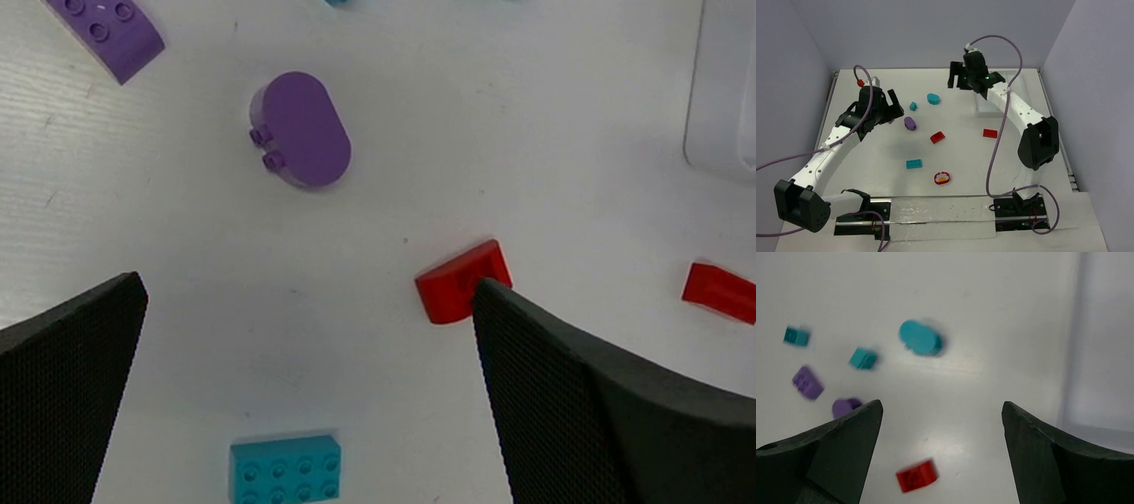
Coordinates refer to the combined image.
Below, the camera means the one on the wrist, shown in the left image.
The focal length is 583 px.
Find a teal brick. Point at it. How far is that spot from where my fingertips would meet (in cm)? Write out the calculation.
Where the fingertips would meet: at (305, 284), depth ≈ 14.9 cm
Teal brick: at (285, 471), depth ≈ 32.4 cm
Ahead = object depth - fingertip depth = 32.4 - 14.9 = 17.5 cm
Right of the fingertips ≈ -1.8 cm
Down from the fingertips ≈ 12.6 cm
Distance = √(ahead² + right² + down²) = √(17.5² + (-1.8)² + 12.6²) = 21.6 cm
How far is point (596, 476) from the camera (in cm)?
8.2
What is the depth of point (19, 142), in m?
0.287
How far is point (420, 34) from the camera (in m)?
0.358
